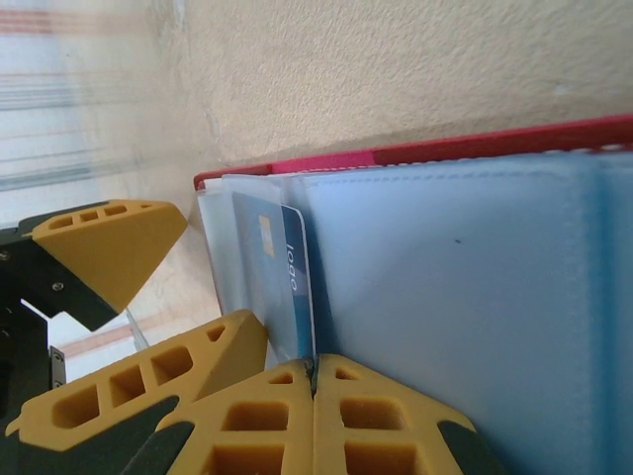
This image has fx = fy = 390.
The scene depth at the grey-blue pocket located at (x=465, y=287) is 6.0 cm.
Going straight from the grey-blue pocket located at (x=465, y=287) to the point at (x=138, y=275) covers 18.3 cm.
The point at (x=252, y=432) and the point at (x=250, y=154) are 8.4 cm apart.
The point at (x=379, y=236) lies at a distance from the point at (x=367, y=292) of about 1.3 cm.
From the lens, the point at (x=367, y=292) is about 7.9 cm away.
Relative to the camera, the point at (x=138, y=275) sits at a depth of 20.2 cm.
From the viewpoint of this photo, the point at (x=252, y=432) is 6.1 cm away.
The distance between the lens and the point at (x=159, y=234) is 19.9 cm.
